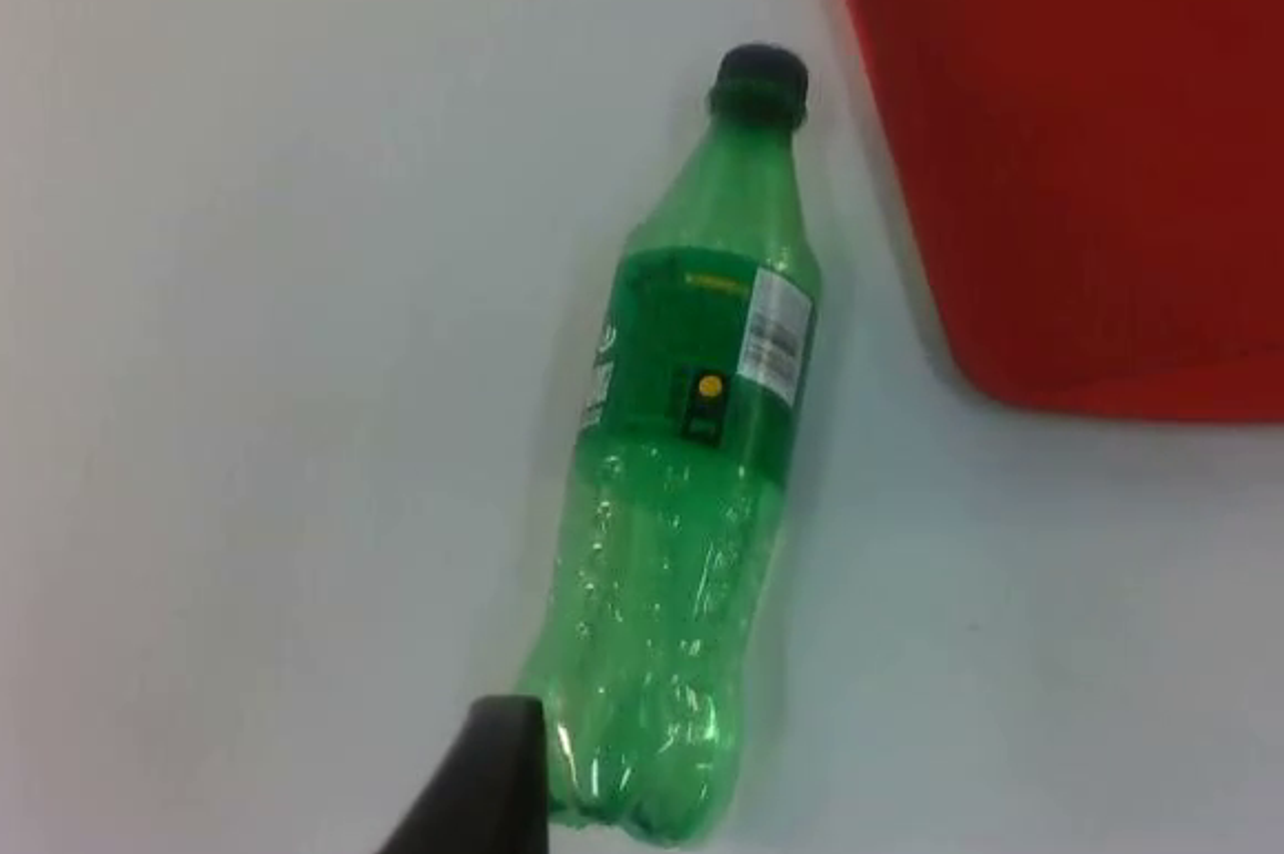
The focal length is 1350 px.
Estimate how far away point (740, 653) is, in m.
0.369
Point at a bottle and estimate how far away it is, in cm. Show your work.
Pixel: (671, 514)
Endpoints: (583, 423), (788, 458)
Span in the image = sqrt((788 - 583)^2 + (458 - 423)^2) = 208 px
Actual span: about 5.7 cm
Distance = focal length * actual span / span in the image = 1350 * 5.7 / 208 = 37.0 cm
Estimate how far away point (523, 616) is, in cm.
39.7
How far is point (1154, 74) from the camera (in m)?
0.460
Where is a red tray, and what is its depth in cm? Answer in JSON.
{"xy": [1070, 21], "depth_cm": 46.9}
